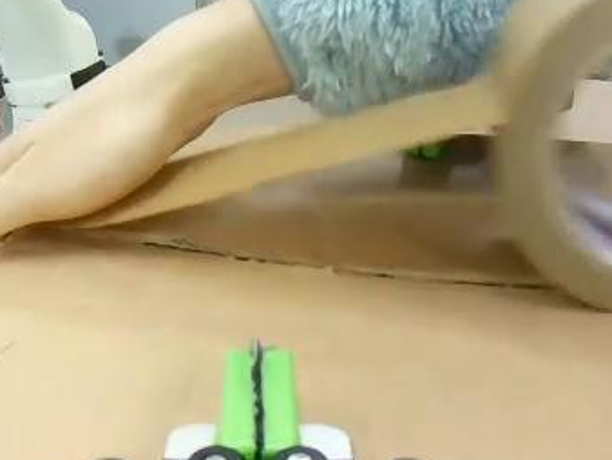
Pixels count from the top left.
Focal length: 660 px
Please compare the spot at pixel 118,392 and the spot at pixel 323,268 and say which is nearer to the camera. Reply in plain English.
=> Of the spot at pixel 118,392 and the spot at pixel 323,268, the lower depth value goes to the spot at pixel 118,392.
is the spot at pixel 328,457 nearer to camera compared to the spot at pixel 589,98
=> yes
the depth at the spot at pixel 40,73 (centimeters)? Roughly is fine. Reply in plain English.
=> The spot at pixel 40,73 has a depth from the camera of 62 cm.
What distance is the spot at pixel 172,245 from the camera at (centimeters)? Roughly is fine. Reply in plain English.
=> The spot at pixel 172,245 lies at roughly 24 cm from the camera.
How far away does the spot at pixel 406,357 sit from the point where this was shot (centimeters)? Roughly is fine. Reply in plain English.
=> In this image, the depth of the spot at pixel 406,357 is roughly 18 cm.
